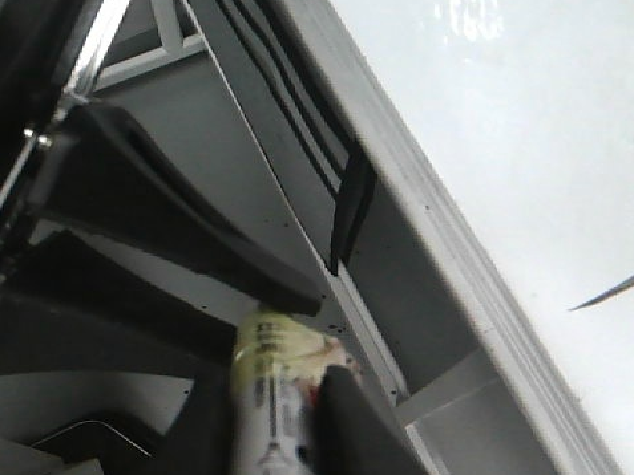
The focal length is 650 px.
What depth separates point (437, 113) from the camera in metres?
0.261

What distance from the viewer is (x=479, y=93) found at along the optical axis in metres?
0.251

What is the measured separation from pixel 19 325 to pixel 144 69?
3.953 feet

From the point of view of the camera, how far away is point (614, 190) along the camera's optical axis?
225mm

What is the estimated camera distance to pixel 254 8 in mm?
518

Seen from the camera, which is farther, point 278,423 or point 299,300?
point 299,300

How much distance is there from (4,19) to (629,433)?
21.9cm

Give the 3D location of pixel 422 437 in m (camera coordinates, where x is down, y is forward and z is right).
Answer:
(0.192, 0.633, 0.100)

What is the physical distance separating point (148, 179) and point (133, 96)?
4.040ft

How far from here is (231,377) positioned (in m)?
0.113

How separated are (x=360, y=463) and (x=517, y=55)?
0.648 ft

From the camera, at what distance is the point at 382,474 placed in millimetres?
80

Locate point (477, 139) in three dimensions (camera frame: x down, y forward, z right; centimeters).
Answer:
(-3.7, 25.2, 6.1)

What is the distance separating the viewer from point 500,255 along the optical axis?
247 millimetres

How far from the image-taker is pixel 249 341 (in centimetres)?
12.6

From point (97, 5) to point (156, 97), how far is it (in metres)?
1.206

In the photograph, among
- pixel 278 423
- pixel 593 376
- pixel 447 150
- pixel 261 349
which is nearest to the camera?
pixel 278 423

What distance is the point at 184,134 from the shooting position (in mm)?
1264

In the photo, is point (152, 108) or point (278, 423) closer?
point (278, 423)

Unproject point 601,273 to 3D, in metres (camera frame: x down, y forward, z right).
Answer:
(0.012, 0.228, 0.096)

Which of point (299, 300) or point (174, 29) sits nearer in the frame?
point (299, 300)

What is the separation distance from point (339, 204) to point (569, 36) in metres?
0.304

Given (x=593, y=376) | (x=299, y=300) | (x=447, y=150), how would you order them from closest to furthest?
1. (x=299, y=300)
2. (x=593, y=376)
3. (x=447, y=150)
